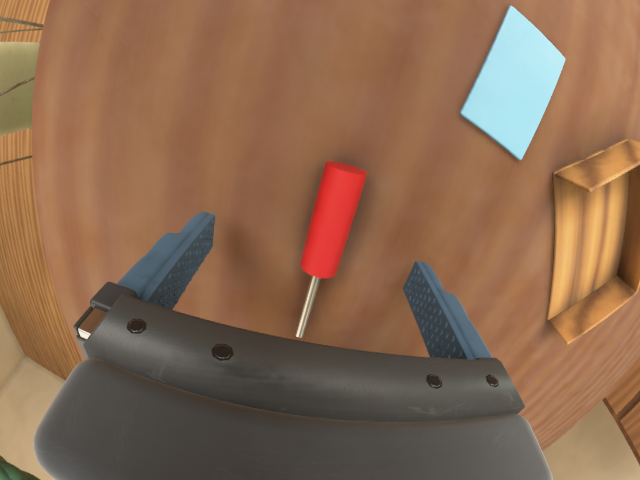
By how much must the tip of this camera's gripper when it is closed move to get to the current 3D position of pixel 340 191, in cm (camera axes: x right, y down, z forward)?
(1.2, -3.1, -1.7)

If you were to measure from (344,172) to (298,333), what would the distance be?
11.3 cm

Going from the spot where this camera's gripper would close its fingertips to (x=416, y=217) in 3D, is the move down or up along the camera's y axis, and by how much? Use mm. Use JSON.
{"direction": "up", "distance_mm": 21}

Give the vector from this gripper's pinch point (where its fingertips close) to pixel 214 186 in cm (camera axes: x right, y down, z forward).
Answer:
(-5.8, -3.8, 0.3)

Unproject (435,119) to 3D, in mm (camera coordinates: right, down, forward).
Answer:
(63, -66, 138)

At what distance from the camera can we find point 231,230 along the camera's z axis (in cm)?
16.8

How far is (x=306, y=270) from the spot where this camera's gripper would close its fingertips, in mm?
12

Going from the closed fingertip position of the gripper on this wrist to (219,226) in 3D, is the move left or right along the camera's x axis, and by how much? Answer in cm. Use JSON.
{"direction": "left", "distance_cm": 5.8}

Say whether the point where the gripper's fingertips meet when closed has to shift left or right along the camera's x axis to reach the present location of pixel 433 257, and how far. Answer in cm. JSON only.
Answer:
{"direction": "right", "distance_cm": 7.7}

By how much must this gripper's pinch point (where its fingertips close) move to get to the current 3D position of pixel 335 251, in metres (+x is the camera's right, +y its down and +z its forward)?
(0.011, -0.002, -0.002)

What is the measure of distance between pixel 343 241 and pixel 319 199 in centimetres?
2.6

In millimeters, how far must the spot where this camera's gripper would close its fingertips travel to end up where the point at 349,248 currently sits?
29

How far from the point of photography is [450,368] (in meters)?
0.066

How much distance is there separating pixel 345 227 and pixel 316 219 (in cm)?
1.5

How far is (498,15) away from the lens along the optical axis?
10.7 cm

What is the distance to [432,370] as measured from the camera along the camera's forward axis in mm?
64

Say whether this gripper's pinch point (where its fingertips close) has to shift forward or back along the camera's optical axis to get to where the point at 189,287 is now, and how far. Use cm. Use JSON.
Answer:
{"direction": "forward", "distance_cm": 3.5}

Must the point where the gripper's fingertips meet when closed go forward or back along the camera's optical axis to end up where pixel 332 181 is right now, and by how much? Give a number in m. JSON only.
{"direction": "back", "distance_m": 0.018}

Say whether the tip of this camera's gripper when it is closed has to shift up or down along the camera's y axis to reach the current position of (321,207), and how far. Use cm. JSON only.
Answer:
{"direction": "up", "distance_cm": 2.4}

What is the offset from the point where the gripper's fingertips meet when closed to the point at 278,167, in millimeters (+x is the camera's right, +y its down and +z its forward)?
(-20, -47, -1)
